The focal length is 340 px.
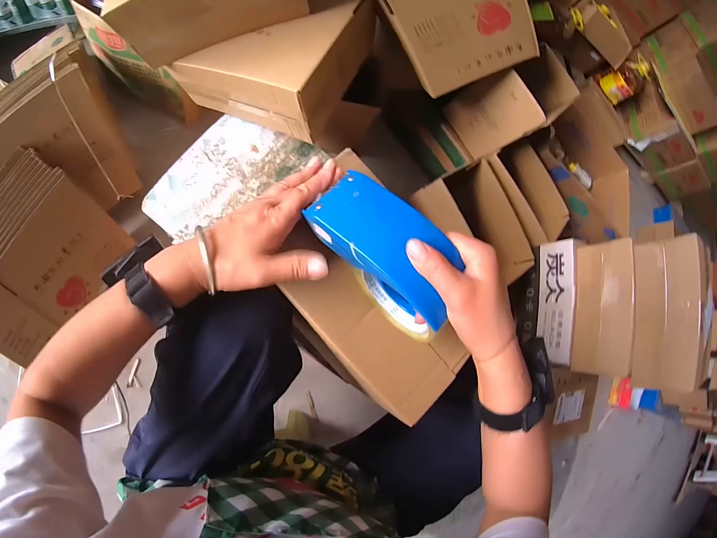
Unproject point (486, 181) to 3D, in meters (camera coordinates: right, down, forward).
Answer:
(0.296, -0.197, 0.725)

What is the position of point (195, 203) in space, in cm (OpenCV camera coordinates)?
(-27.2, -11.4, 52.9)

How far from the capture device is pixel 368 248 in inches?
10.53

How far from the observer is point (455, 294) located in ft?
0.81

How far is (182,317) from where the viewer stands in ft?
0.99

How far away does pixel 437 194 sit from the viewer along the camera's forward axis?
2.274 feet

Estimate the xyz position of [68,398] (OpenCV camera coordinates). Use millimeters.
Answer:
(-239, 111, 196)

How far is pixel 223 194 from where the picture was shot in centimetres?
54.9

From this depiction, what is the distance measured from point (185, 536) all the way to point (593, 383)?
3.058ft

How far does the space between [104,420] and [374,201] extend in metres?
0.77

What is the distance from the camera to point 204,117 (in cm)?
74.4

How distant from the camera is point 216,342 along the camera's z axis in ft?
0.94

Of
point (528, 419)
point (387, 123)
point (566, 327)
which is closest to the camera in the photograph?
point (528, 419)

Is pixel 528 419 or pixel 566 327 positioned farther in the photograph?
pixel 566 327

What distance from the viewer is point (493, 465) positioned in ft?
0.92

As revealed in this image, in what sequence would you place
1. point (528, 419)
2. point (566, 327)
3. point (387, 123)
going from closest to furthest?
1. point (528, 419)
2. point (566, 327)
3. point (387, 123)

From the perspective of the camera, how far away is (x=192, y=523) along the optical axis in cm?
17.7

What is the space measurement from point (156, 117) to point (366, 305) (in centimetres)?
74.0

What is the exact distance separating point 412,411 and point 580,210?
0.96m

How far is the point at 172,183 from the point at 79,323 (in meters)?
0.38

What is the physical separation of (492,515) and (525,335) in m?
0.54

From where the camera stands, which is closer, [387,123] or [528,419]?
[528,419]

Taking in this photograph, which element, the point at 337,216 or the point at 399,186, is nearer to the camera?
the point at 337,216
